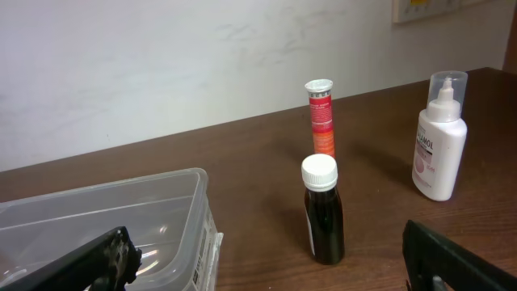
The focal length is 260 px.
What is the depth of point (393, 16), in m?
0.528
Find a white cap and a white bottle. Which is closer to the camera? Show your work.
White cap: pixel (318, 164), depth ≈ 22.1 cm
White bottle: pixel (442, 128), depth ≈ 26.3 cm
Compare the depths: 22.1 < 26.3
Answer: white cap
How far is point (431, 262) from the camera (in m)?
0.072
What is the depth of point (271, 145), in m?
0.477
